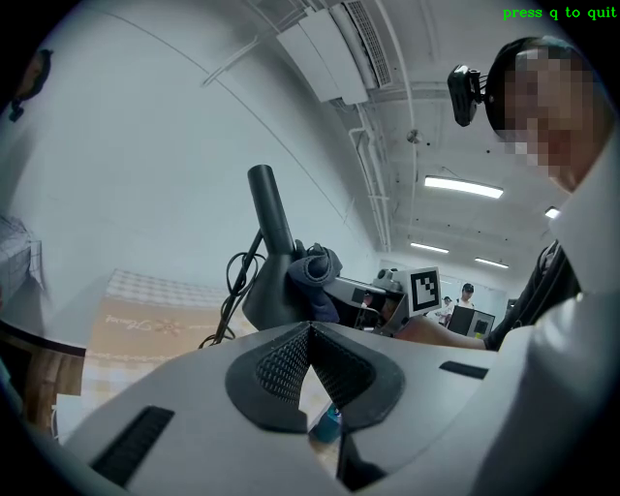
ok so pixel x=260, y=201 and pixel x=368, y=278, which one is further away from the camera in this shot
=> Pixel x=368, y=278.
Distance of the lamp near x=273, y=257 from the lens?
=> 0.21 m.
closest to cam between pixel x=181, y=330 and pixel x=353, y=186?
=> Pixel x=181, y=330.
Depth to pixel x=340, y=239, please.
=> 2.68 m.
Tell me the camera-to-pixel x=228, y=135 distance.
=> 0.83 m.
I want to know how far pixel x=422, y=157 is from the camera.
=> 2.04 m.
